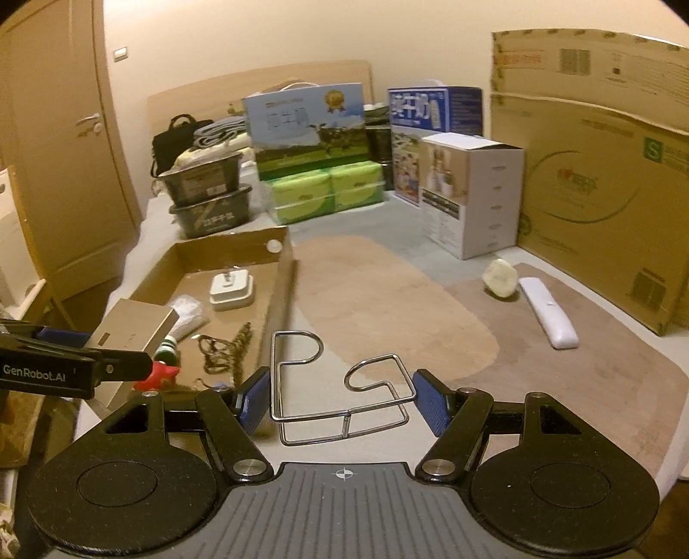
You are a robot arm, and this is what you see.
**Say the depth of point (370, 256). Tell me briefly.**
Around 53.4 centimeters.

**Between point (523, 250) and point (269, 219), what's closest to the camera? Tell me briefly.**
Point (523, 250), by the look of it.

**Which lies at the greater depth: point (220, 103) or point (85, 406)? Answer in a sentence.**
That would be point (220, 103).

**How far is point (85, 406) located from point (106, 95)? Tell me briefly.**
approx 178.1 centimeters

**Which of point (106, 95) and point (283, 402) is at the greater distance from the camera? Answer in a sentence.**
Point (106, 95) is more distant.

